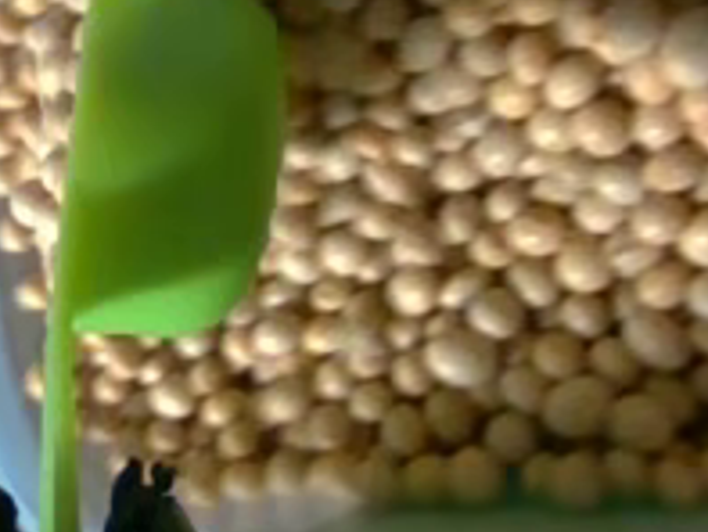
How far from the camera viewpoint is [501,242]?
0.15m

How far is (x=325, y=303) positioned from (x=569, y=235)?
3.6cm

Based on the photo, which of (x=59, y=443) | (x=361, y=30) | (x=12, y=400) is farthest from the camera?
(x=12, y=400)

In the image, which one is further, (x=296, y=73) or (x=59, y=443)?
(x=296, y=73)

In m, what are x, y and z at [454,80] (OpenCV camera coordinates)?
(0.011, -0.022, 0.145)

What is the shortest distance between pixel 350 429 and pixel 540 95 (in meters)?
0.05

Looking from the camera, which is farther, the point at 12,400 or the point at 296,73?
the point at 12,400

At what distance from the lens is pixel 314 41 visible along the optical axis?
15.5 cm

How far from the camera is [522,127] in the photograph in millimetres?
143

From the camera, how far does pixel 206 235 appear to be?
12.2cm

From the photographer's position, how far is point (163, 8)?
0.12 metres

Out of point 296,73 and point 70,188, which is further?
point 296,73

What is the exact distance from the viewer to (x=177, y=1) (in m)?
0.12

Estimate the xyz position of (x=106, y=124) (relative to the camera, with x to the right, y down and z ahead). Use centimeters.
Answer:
(-2.5, -1.4, 11.7)

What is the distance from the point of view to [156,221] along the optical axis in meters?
0.12

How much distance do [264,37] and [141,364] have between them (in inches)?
2.67

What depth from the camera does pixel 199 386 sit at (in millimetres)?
174

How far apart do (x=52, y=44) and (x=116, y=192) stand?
0.07 metres

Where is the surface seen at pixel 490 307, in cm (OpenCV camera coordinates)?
(1.5, 0.5, 14.8)

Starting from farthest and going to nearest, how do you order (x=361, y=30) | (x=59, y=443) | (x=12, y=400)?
(x=12, y=400), (x=361, y=30), (x=59, y=443)

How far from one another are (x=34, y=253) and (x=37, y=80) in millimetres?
30

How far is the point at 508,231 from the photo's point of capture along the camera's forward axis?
0.478ft
